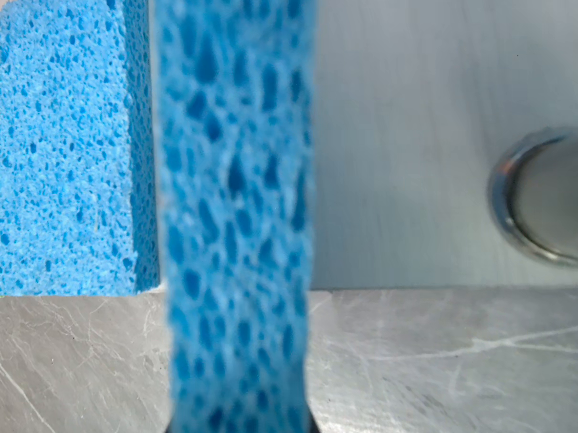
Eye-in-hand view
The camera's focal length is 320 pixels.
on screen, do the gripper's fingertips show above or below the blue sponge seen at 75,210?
Below
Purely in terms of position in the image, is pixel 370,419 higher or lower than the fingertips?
Lower
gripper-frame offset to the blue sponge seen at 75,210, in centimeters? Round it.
Left by 7 cm, then up by 2 cm, then forward by 5 cm
